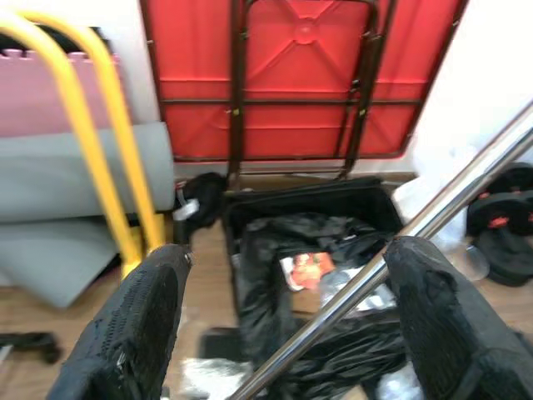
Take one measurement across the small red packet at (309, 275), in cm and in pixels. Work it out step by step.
Actual span: about 9.0 cm
Edge pixels: (304, 254), (313, 288)
Span in the image = sqrt((313 - 304)^2 + (288 - 254)^2) = 35 px
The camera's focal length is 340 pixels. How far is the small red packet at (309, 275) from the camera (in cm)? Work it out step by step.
Depth = focal length * actual span / span in the image = 340 * 9.0 / 35 = 87.4 cm
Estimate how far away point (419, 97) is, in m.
1.059
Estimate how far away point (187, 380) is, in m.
0.784
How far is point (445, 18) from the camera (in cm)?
91.1
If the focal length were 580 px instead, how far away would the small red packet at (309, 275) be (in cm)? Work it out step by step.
Depth = focal length * actual span / span in the image = 580 * 9.0 / 35 = 149.1 cm
